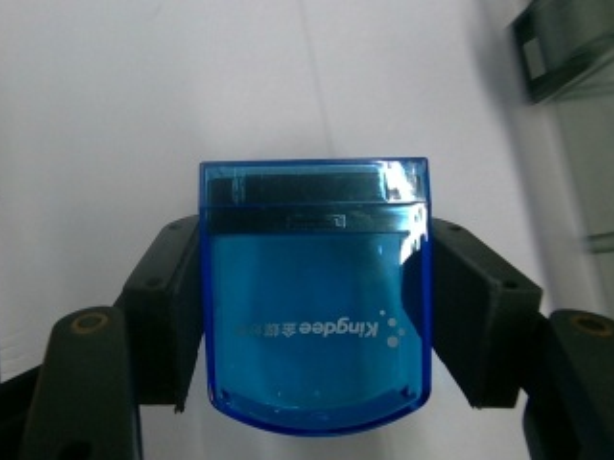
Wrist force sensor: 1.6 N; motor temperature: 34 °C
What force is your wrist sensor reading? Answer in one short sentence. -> My wrist force sensor reads 1.6 N.
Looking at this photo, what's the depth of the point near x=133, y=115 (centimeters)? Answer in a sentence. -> It's about 13.1 cm away.
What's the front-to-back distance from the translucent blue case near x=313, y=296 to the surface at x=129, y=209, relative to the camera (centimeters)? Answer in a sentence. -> My estimate is 4.9 cm.
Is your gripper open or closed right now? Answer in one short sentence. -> My gripper is closed on an object between its fingers.
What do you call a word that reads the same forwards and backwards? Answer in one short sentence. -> It is called a palindrome.
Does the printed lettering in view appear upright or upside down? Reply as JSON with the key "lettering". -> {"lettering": "upside down"}
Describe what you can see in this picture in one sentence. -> A translucent blue plastic case with Kingdee printed on it sits between two dark gripper fingers, above a pale surface with a blurry greenish object at the top right.
